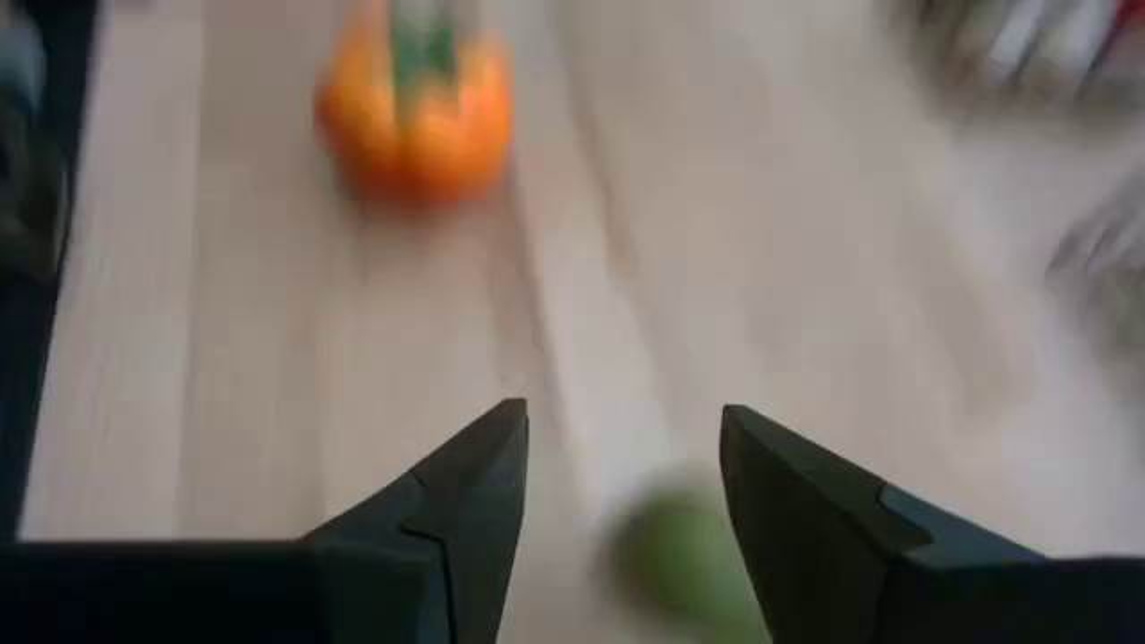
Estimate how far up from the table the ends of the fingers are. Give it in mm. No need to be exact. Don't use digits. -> One hundred twenty-six millimetres
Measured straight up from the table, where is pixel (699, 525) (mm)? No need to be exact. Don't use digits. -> Thirty-nine millimetres
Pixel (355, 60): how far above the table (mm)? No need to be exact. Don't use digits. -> Sixty-one millimetres
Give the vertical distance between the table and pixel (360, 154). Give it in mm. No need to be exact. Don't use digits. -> Forty-one millimetres
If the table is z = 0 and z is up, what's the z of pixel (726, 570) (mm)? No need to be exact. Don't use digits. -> Forty-four millimetres
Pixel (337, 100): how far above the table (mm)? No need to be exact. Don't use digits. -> Fifty-three millimetres
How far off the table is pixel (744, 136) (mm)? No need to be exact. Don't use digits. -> Zero millimetres
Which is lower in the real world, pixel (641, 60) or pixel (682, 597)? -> Pixel (641, 60)
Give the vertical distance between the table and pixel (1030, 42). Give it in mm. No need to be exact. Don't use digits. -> Forty-one millimetres
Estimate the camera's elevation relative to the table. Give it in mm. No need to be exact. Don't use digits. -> Two hundred twenty-eight millimetres
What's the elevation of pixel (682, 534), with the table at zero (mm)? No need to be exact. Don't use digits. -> Thirty-nine millimetres
